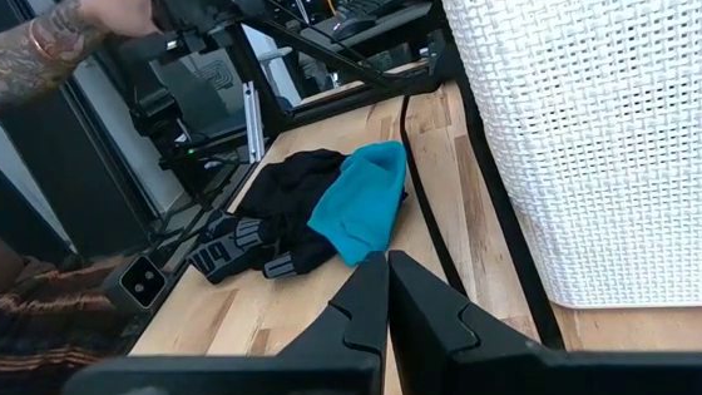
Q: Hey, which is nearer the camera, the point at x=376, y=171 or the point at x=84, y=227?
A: The point at x=376, y=171
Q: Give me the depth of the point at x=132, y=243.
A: 94.6 inches
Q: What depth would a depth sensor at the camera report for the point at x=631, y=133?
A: 6.5 inches
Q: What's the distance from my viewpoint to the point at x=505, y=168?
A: 7.9 inches
